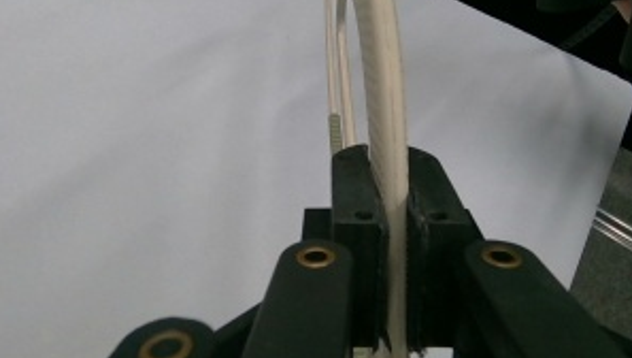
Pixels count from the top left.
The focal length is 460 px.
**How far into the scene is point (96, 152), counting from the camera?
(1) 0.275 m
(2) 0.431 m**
1

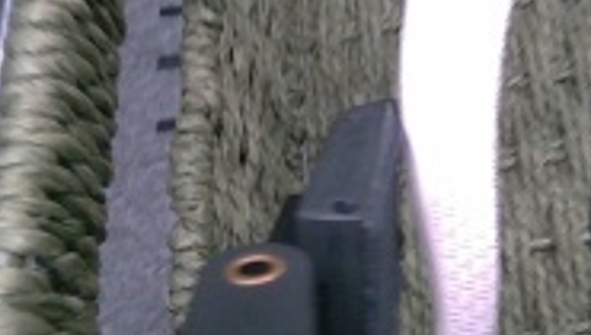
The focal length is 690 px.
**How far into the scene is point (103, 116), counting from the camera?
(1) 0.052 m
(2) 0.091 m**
2

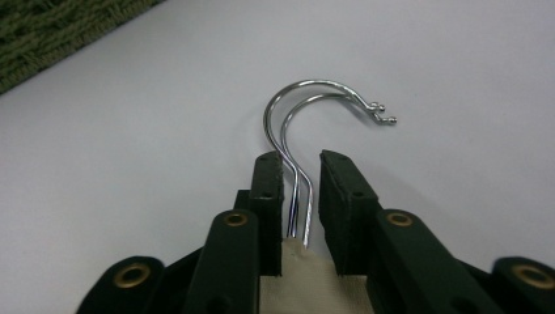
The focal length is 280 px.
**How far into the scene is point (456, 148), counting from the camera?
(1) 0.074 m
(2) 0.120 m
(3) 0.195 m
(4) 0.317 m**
2

